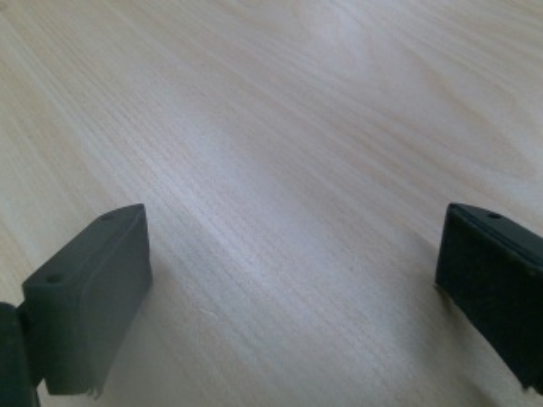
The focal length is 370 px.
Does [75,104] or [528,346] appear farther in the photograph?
[75,104]

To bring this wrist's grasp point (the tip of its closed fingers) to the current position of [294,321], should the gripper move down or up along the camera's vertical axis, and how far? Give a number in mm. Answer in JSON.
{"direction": "down", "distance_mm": 25}

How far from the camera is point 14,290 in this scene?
0.329ft

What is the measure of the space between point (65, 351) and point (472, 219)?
8.1cm

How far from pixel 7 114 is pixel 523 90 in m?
0.19

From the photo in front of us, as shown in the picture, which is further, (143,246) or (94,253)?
(143,246)

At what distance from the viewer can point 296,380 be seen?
90 mm

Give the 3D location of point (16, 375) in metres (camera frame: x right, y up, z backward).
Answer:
(-0.033, -0.022, -0.046)

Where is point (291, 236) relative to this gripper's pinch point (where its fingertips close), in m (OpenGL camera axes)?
(0.000, -0.003, 0.004)

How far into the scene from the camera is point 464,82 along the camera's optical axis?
13.9cm

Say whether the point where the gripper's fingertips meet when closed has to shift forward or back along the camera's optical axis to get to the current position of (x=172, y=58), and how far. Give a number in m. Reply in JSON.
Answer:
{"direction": "forward", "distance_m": 0.032}

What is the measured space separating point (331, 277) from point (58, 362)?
0.07 metres

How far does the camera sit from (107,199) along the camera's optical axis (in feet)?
0.37

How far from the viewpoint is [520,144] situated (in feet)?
0.41

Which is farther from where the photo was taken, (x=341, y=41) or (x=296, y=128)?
(x=341, y=41)

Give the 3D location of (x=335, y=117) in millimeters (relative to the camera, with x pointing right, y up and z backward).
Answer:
(22, 30, -130)

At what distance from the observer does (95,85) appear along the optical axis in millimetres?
137

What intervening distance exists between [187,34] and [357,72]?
0.07m

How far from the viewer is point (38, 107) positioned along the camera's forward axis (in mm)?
132

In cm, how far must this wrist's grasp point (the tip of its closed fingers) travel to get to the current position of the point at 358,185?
2.5

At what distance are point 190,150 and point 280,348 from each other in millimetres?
69

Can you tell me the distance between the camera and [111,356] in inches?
2.72

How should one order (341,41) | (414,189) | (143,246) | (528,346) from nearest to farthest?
(528,346)
(143,246)
(414,189)
(341,41)

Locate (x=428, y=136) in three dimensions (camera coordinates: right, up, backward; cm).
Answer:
(5.3, 2.3, -12.6)

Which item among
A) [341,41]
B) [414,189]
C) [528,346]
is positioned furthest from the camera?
[341,41]

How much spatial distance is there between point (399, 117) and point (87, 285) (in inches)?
4.40

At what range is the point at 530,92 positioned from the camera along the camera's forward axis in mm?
136
